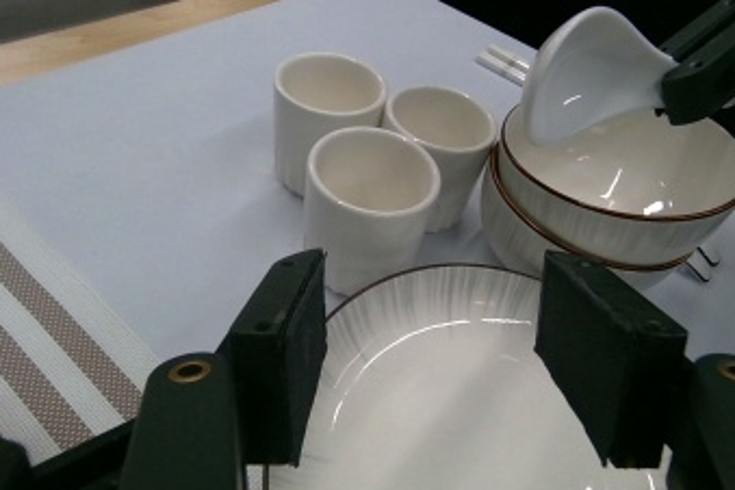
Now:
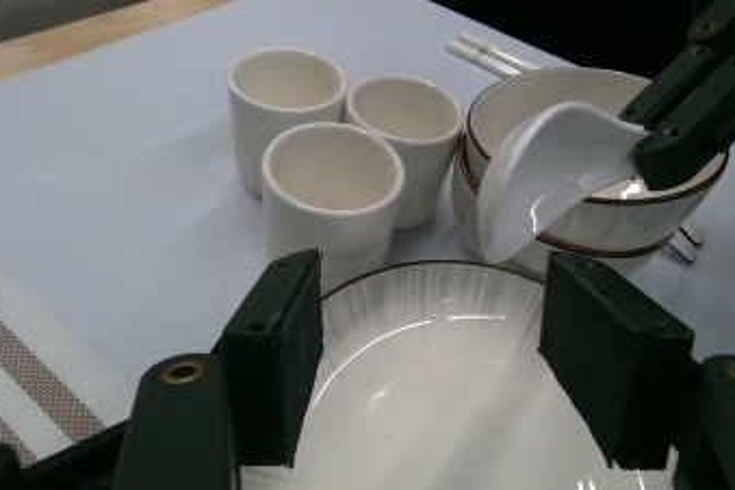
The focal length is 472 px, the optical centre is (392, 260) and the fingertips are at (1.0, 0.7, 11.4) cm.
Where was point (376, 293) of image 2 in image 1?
[407, 292]
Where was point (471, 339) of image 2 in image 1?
[494, 341]
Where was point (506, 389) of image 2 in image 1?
[522, 388]
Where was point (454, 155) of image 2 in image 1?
[485, 163]
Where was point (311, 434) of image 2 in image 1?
[336, 425]
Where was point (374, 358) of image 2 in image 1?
[401, 354]
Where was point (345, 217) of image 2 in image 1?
[383, 218]
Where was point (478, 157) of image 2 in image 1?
[510, 167]
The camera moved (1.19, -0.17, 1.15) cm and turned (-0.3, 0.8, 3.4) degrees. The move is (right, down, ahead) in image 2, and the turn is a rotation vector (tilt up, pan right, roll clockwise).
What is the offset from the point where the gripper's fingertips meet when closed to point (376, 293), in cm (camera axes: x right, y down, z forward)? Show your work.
Match in image 1: (407, 292)
Lens distortion: small
With the camera's turn undone = (407, 292) rotated by (0.3, -0.8, -3.4) degrees = (402, 289)
Shift in x = 402 − 376 = 26 px
Pixels from centre = 402 − 392 = 10 px
Depth = (focal length × move right − pixels from centre × move ahead) / shift = (472 × 1.19 − 10 × 1.15) / 26 = (561.68 − 11.5) / 26 = 550.18 / 26 = 21.2 cm
Right of the camera = (x − centre x) × depth / focal length = (376 − 392) × 21.2 / 472 = -0.7 cm
Down from the camera = (y − centre y) × depth / focal length = (293 − 260) × 21.2 / 472 = 1.5 cm
From the fingertips = (right, down, depth) − fingertips = (-0.7, 1.5, 21.2) − (1.0, 0.7, 11.4) = (-1.7, 0.8, 9.8) cm
Between the fingers? no
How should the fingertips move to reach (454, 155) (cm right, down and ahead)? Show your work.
Match in image 1: (485, 163)
Lens distortion: small
With the camera's turn undone = (485, 163) rotated by (0.3, -0.8, -3.4) degrees = (472, 156)
Shift in x = 472 − 454 = 18 px
Pixels from centre = 472 − 392 = 80 px
Depth = (focal length × move right − pixels from centre × move ahead) / shift = (472 × 1.19 − 80 × 1.15) / 18 = (561.68 − 92) / 18 = 469.68 / 18 = 26.1 cm
Right of the camera = (x − centre x) × depth / focal length = (454 − 392) × 26.1 / 472 = 3.4 cm
Down from the camera = (y − centre y) × depth / focal length = (155 − 260) × 26.1 / 472 = -5.8 cm
From the fingertips = (right, down, depth) − fingertips = (3.4, -5.8, 26.1) − (1.0, 0.7, 11.4) = (2.4, -6.5, 14.7) cm
Between the fingers? no
